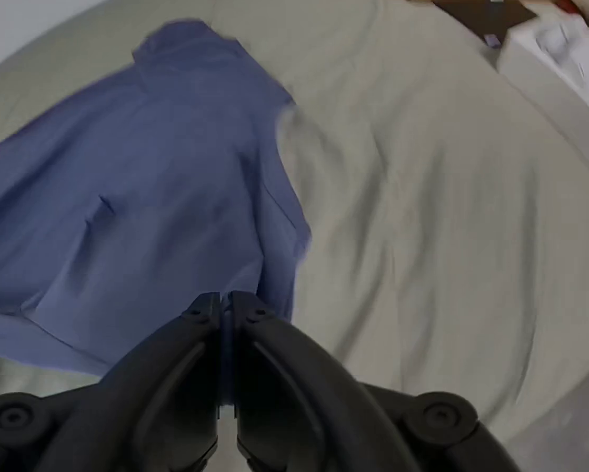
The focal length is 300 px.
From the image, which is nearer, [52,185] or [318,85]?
[52,185]

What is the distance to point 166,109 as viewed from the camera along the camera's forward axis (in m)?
0.29

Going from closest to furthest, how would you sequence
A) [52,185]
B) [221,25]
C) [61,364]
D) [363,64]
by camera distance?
[61,364]
[52,185]
[363,64]
[221,25]

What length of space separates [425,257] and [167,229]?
226 mm

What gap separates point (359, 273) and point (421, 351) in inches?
3.39

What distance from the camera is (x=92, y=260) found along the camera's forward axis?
23.0cm

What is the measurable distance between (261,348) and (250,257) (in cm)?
16.1

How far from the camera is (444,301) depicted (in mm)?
241

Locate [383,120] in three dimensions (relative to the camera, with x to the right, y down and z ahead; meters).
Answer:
(0.106, -0.124, 0.316)

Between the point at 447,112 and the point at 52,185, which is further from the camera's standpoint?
the point at 447,112

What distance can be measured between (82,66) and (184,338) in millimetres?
650

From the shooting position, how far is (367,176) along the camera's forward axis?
0.953 ft

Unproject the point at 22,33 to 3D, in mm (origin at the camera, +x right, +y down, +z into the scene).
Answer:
(-946, -689, 567)

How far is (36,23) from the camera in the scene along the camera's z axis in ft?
1.85

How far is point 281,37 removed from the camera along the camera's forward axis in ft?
1.28

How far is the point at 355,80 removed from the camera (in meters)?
0.34

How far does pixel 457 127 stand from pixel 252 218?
25.7cm

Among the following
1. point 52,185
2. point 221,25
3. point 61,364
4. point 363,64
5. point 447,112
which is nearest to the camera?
point 61,364

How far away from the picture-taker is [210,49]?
33.5cm

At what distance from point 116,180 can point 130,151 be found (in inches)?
1.44

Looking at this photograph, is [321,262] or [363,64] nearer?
[321,262]

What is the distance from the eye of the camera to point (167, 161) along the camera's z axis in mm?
267

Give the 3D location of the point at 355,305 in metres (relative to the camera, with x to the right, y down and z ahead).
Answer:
(0.051, 0.058, 0.247)
